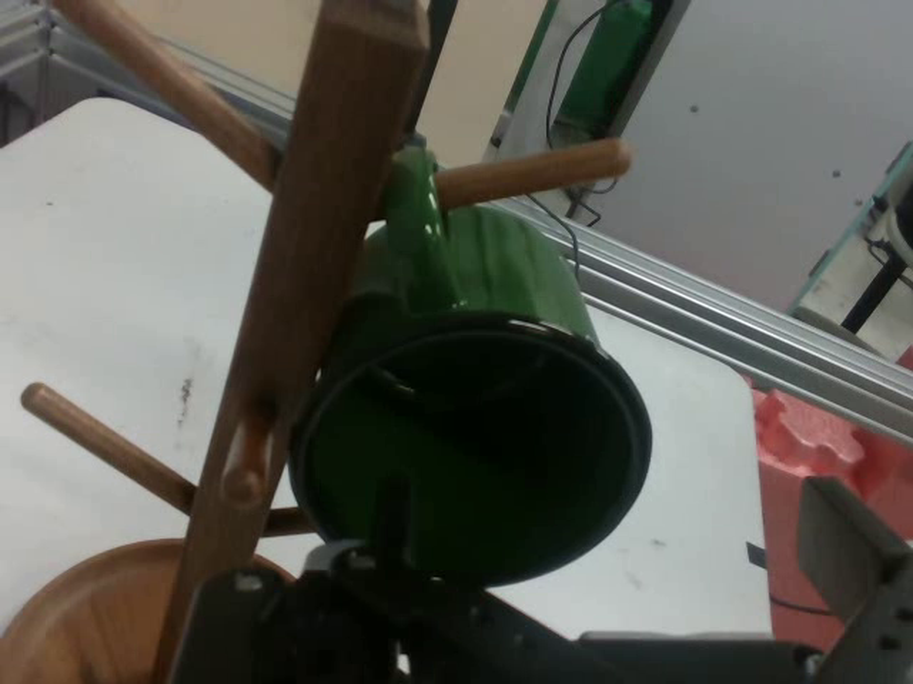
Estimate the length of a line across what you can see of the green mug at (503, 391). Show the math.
Actual size ≈ 8.2 cm
Endpoints: (337, 330), (649, 445)
Apparent size = √((649 − 337)² + (445 − 330)²) = 333 px
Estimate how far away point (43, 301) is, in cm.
52.5
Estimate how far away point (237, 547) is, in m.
0.26
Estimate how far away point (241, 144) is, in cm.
19.4
